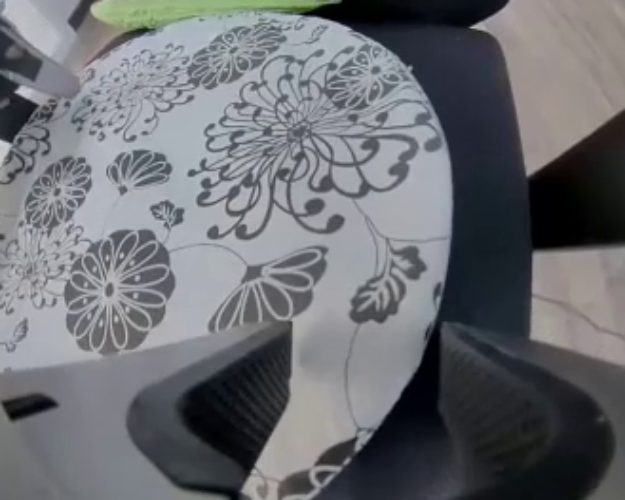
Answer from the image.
depth at the chair seat at (491, 154) (meters):
0.147
camera range to the spot at pixel (477, 320) (meters):
0.129
which farther the spot at pixel (255, 29) vs the spot at pixel (139, 335):
spot at pixel (255, 29)
the spot at pixel (175, 303) range from camera (meters):
0.162
the spot at pixel (401, 381) observed depth (meters):
0.113
the spot at pixel (373, 57) distance to camera (meters):
0.164
